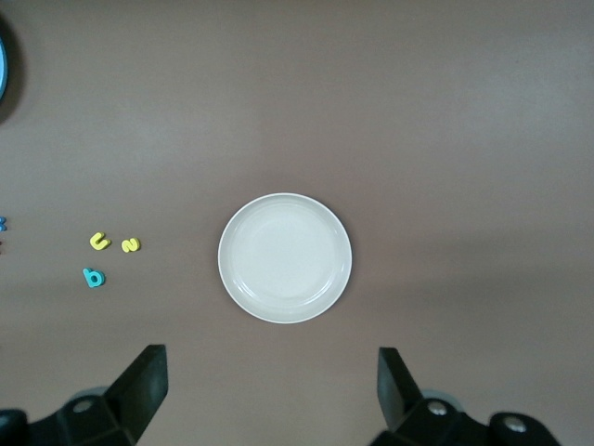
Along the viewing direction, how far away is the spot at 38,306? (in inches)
22.8 in or so.

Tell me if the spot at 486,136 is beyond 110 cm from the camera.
no

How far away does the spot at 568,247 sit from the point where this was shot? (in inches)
Approximately 21.3 in.

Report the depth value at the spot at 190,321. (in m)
I'd estimate 0.576 m.

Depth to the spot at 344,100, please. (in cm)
Around 52.2 cm.

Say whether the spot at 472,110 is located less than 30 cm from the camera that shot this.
no

